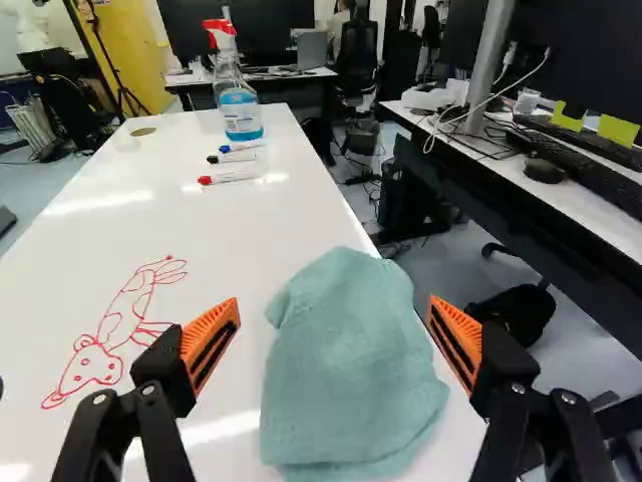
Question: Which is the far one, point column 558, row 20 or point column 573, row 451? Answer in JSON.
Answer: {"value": "point column 558, row 20"}

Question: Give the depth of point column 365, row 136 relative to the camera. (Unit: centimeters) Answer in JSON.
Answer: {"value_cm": 194}

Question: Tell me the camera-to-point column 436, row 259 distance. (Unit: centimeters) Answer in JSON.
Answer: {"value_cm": 144}

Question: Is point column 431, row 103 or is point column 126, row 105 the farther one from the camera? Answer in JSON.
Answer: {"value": "point column 126, row 105"}

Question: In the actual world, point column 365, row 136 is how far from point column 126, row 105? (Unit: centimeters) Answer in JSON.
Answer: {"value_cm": 346}

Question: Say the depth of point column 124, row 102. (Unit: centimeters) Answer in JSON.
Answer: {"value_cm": 315}

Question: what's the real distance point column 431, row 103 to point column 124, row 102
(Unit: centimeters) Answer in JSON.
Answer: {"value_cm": 415}

